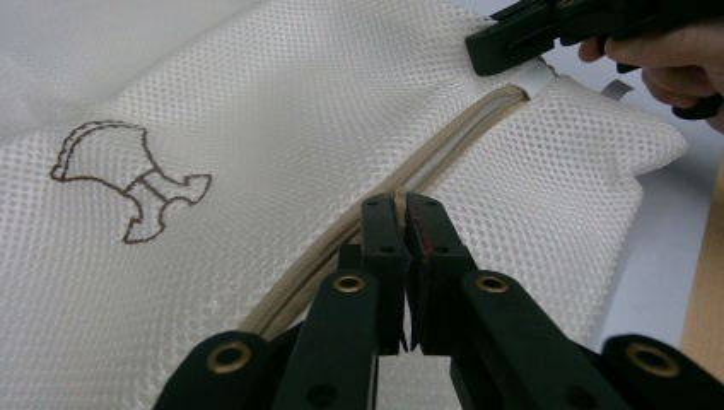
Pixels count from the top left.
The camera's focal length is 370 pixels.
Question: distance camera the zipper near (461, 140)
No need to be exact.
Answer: 18 cm.

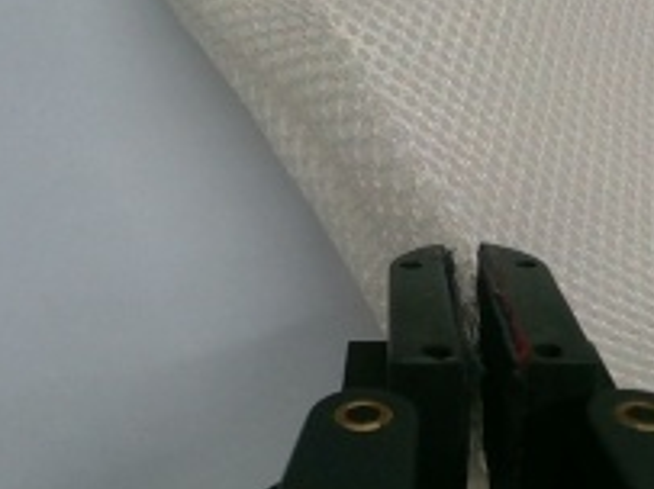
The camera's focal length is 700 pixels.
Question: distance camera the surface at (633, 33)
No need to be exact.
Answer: 19 cm.

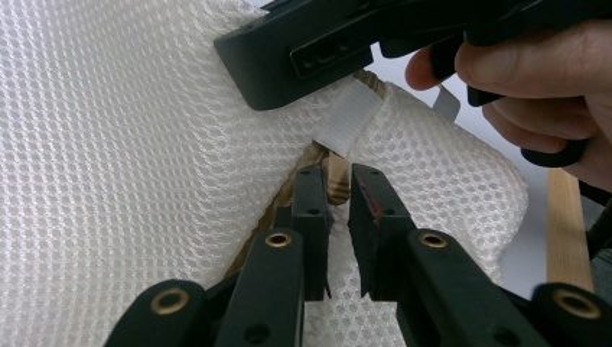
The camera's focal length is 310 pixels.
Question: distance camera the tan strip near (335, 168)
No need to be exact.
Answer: 13 cm.

